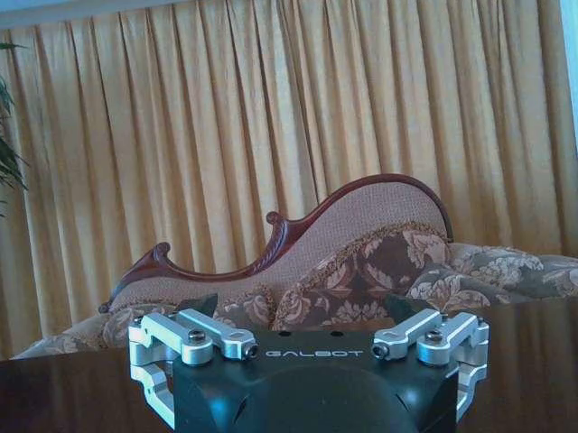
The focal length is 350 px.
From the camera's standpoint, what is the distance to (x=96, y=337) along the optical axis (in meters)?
1.410

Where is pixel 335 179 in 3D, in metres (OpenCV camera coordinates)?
(0.311, -0.248, 2.196)

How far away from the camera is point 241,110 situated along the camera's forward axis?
2.172 m

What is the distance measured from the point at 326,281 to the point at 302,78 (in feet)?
4.430

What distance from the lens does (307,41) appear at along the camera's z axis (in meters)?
2.159

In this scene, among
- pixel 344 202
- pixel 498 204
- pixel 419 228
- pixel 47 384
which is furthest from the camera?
pixel 498 204

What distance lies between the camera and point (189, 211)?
2213 mm

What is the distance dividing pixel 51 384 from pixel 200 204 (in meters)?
1.827

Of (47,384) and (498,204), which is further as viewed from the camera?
(498,204)

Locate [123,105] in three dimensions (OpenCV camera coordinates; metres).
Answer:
(-1.019, -0.713, 2.211)

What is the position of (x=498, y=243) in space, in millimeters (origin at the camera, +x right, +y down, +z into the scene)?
(1259, 142, 2072)

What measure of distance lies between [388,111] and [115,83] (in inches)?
67.45

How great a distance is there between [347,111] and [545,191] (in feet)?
4.215

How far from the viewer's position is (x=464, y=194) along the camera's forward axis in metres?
2.146

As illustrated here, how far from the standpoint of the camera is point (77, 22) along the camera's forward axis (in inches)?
86.61

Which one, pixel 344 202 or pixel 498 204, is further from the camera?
pixel 498 204

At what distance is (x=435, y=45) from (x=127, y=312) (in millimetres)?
2223

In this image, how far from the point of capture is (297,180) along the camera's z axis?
6.943ft

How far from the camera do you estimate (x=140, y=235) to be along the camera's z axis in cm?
223.5

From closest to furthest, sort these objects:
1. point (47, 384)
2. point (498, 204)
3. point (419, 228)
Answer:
1. point (47, 384)
2. point (419, 228)
3. point (498, 204)

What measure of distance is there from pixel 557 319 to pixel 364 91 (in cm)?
194.7

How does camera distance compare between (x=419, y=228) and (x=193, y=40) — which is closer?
(x=419, y=228)

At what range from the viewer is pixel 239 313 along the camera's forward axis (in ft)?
4.737
